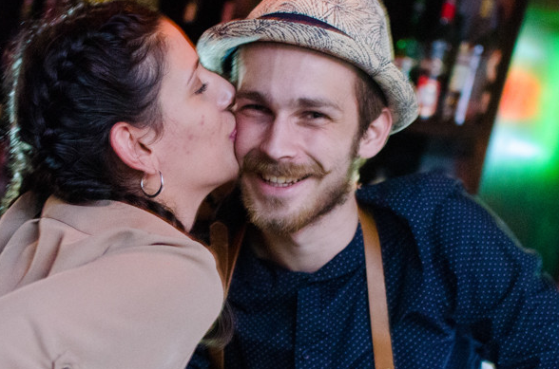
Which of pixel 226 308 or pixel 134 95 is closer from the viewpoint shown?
pixel 134 95

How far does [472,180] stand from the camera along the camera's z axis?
107 inches

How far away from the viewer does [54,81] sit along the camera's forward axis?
1130 mm

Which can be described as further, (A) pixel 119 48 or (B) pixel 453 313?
(B) pixel 453 313

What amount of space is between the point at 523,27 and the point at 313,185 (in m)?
1.53

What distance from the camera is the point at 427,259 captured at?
4.98 feet

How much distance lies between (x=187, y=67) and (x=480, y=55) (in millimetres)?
1892

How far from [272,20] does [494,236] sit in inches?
22.6

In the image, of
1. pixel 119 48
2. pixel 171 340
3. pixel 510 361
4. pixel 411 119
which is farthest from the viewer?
pixel 411 119

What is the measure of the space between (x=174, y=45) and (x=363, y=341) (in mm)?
669

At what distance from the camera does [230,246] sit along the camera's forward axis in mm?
1629

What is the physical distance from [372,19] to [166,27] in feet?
1.58

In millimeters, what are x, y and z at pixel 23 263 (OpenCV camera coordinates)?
(-322, 99, 978)

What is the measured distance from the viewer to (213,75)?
1.34m

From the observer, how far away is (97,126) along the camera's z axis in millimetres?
1154

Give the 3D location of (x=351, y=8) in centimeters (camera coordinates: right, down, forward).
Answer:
(13, -33, 152)

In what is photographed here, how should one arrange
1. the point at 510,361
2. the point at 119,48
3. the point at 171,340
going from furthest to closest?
the point at 510,361 → the point at 119,48 → the point at 171,340

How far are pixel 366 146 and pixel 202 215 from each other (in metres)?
0.38

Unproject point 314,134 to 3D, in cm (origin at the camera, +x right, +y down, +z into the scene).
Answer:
(7, -10, 153)

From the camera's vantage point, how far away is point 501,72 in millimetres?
2731

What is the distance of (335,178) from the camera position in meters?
1.55

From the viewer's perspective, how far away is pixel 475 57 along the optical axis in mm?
2896
